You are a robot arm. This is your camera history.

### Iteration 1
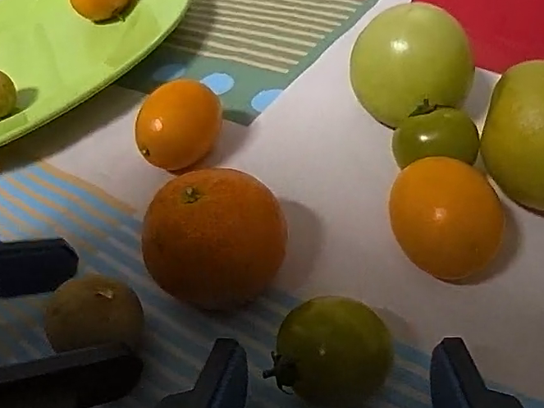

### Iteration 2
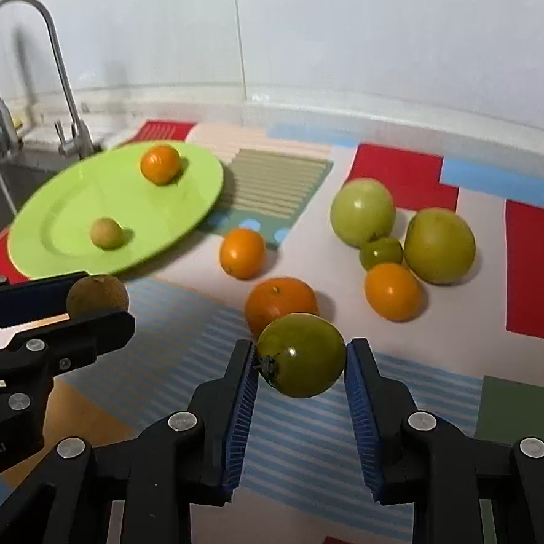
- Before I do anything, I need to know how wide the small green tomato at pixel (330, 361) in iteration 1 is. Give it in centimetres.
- The small green tomato at pixel (330, 361) in iteration 1 has a width of 2.8 centimetres.
